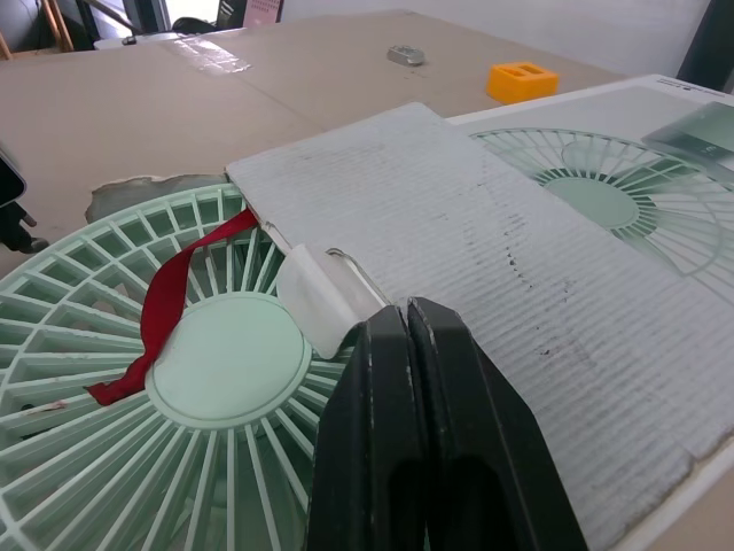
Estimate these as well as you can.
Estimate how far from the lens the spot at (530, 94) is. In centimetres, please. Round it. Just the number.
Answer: 42
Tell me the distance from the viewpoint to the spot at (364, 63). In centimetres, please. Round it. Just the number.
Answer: 50
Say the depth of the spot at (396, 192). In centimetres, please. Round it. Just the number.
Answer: 14
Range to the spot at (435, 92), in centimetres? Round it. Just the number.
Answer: 44
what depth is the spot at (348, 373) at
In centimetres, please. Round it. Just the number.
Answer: 7
